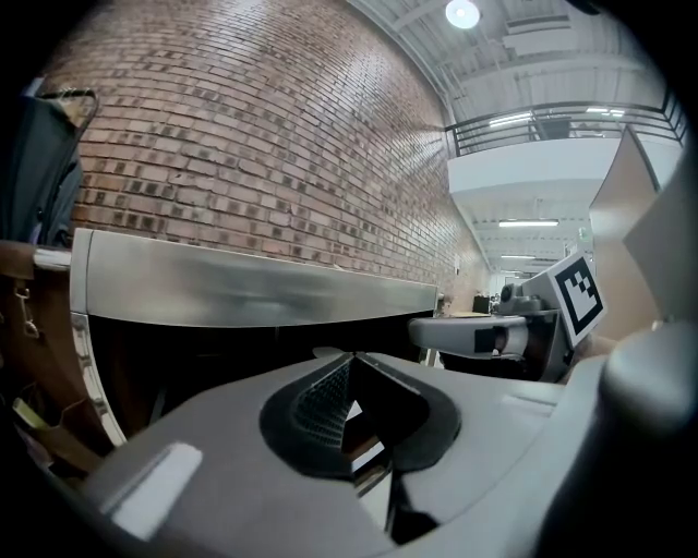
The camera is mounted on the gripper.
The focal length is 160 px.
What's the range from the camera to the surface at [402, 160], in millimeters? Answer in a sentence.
The camera sees the surface at [402, 160] at a depth of 1245 millimeters.
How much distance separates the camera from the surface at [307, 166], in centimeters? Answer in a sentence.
The z-distance from the camera to the surface at [307, 166] is 70.3 centimeters.
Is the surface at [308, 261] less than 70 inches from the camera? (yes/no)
yes
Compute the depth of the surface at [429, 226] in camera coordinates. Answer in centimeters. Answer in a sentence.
In camera coordinates, the surface at [429, 226] has a depth of 160.4 centimeters.
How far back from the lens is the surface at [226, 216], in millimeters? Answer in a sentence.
The distance from the camera to the surface at [226, 216] is 511 millimeters.
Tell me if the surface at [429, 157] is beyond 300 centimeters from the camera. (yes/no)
no
